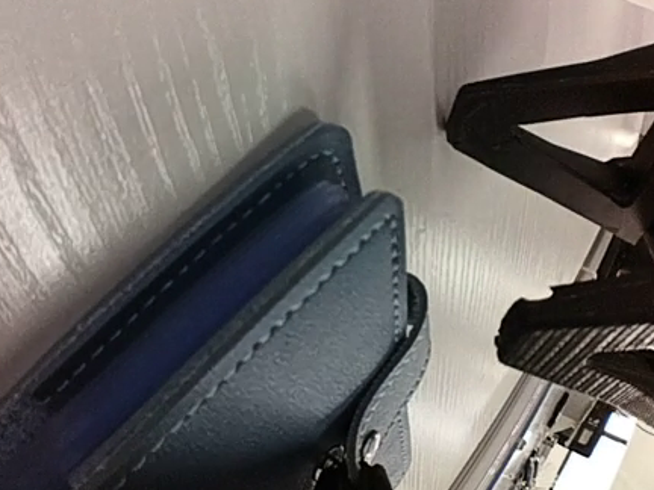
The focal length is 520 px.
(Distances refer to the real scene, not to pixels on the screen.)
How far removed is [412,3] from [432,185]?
4.6 cm

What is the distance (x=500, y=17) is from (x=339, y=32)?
0.218 ft

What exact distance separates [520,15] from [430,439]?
172 millimetres

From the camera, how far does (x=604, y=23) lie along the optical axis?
0.217m

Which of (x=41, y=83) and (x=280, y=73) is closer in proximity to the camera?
(x=41, y=83)

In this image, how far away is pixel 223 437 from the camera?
0.212 feet

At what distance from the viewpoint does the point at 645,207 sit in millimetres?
128

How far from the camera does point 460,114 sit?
0.109 meters

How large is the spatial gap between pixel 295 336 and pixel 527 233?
170 mm

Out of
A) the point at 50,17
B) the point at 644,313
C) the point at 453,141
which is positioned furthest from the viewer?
the point at 453,141

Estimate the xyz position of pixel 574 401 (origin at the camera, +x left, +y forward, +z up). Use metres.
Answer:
(-0.431, 0.807, -0.279)

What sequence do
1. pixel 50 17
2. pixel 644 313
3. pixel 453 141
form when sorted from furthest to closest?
pixel 453 141
pixel 644 313
pixel 50 17

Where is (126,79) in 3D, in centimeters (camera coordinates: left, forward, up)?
(2.2, 5.2, 1.8)

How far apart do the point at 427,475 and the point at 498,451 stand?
5.70 inches

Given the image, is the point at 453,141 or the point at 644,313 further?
the point at 453,141

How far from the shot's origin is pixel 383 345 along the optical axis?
0.089 meters

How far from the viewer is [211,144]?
66mm

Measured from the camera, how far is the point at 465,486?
0.331m

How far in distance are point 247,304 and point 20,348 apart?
2.9 cm

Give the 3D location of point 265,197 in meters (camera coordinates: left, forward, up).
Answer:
(0.009, 0.072, 0.007)

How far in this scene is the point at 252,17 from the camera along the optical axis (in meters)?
0.062

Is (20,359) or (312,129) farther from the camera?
(312,129)

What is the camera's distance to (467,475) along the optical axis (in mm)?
333
